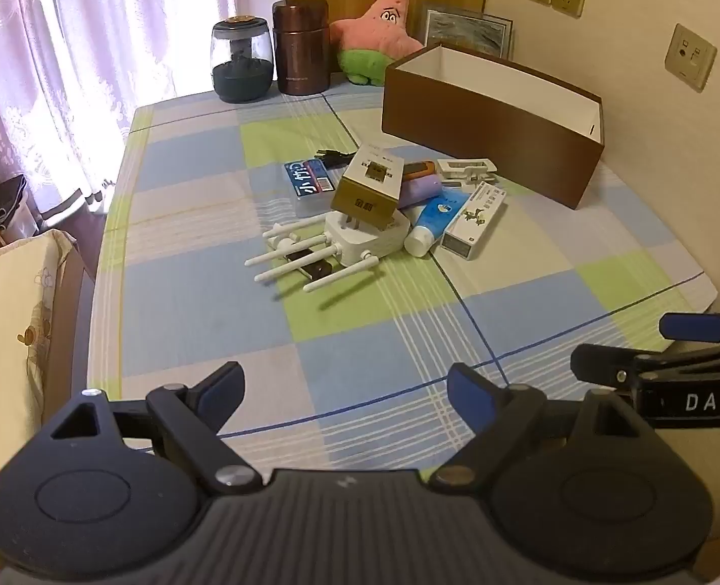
For the log: distance between the blue packet @ (307, 183) and the point at (650, 135)? (in mm)
If it isn't there, say 'skip'.
591 mm
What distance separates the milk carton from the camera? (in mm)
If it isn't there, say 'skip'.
skip
Point to a blue-white tube. If it isn't there, say 'skip'.
(433, 221)
